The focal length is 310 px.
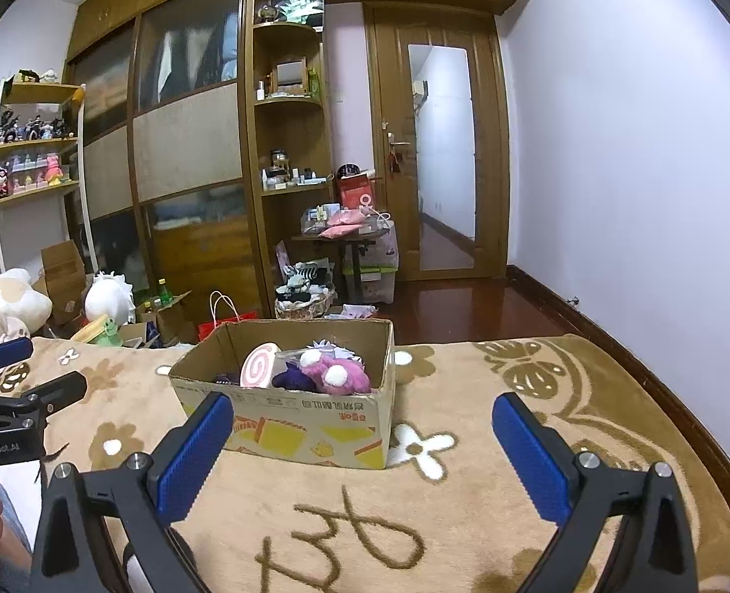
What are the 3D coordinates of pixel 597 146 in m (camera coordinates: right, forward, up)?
(1.064, 0.997, 0.699)

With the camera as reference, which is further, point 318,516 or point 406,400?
point 406,400

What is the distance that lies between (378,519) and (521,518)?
136 millimetres

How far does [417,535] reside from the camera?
0.211 m

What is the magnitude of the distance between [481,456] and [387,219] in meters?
1.424

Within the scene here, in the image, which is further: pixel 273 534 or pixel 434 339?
pixel 434 339

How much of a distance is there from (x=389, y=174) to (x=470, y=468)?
5.968ft

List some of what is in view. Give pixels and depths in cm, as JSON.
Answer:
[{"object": "door", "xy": [440, 158], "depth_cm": 185.2}]

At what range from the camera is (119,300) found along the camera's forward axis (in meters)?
0.924

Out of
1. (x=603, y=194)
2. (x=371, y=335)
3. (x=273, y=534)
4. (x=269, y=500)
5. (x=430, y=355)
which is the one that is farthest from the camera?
(x=603, y=194)

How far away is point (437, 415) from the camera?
36.0cm

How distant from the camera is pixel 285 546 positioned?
0.678 feet

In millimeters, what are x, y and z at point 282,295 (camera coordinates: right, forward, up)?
(-377, 1382, 5)

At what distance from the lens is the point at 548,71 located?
1.158m

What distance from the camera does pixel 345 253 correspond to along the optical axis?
1.695 metres

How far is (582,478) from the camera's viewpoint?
0.054 meters

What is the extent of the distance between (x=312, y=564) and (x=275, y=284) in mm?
1378

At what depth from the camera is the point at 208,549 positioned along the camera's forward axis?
0.192 meters
